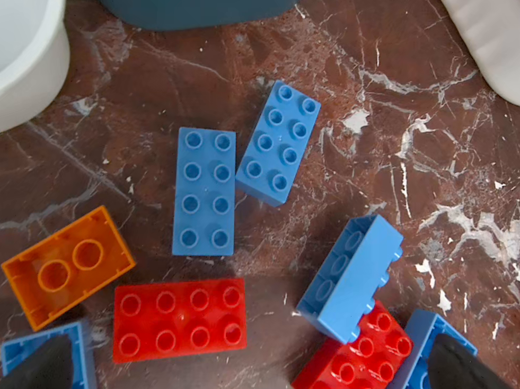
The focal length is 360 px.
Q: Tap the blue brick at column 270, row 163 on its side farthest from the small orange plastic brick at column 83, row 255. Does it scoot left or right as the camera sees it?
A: left
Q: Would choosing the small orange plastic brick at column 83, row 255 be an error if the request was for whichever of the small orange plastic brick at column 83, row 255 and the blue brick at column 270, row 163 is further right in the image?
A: yes
